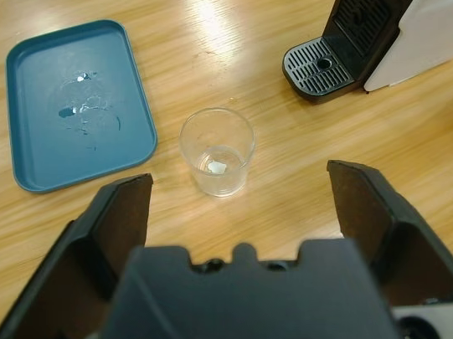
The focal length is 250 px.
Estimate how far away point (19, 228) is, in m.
0.28
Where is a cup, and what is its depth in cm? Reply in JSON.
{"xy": [218, 139], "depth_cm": 29.9}
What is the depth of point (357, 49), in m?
0.30
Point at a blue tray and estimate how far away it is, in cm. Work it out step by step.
Pixel: (82, 123)
Edges: (9, 124), (140, 84)
Size in the image = √((140 - 9)² + (124 - 84)²) = 137 px
True size ≈ 17.1 cm
Distance from the camera = focal length × true size / size in the image = 250 × 17.1 / 137 = 31.2 cm
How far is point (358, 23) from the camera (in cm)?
28.3
